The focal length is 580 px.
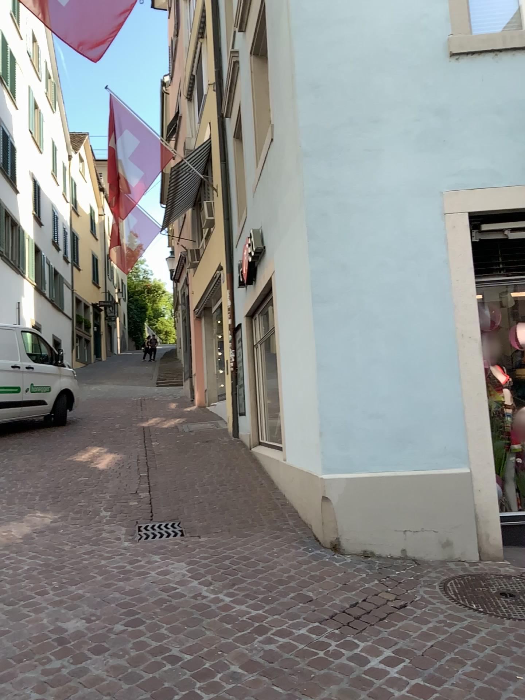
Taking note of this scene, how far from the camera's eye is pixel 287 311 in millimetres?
4902

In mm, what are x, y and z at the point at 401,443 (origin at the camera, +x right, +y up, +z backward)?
(991, -680, -4172)

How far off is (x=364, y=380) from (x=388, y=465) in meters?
0.63

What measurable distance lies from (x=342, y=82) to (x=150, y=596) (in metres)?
3.87

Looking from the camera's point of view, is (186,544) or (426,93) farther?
(426,93)

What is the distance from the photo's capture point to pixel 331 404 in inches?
167

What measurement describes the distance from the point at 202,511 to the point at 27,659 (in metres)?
2.40

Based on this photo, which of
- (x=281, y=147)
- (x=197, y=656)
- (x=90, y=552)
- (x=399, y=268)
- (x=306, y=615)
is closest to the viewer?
(x=197, y=656)

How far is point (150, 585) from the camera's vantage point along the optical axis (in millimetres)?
3430

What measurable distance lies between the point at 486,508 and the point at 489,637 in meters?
1.41

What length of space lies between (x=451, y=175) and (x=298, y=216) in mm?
1182

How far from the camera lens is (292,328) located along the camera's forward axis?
480cm

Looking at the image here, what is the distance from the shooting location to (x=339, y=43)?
4.55m

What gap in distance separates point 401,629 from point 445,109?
362cm

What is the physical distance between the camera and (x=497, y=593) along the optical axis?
334 centimetres

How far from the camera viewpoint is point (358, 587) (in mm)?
3400

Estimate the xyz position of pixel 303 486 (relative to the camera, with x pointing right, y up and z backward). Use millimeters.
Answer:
(324, -1124, -4719)

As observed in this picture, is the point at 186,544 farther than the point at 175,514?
No

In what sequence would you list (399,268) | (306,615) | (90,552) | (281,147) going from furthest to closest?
(281,147), (399,268), (90,552), (306,615)

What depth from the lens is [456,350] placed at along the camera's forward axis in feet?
13.8

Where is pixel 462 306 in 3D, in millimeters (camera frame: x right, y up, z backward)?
(1446, 304, -4242)

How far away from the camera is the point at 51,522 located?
4.79 m

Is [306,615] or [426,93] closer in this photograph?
[306,615]
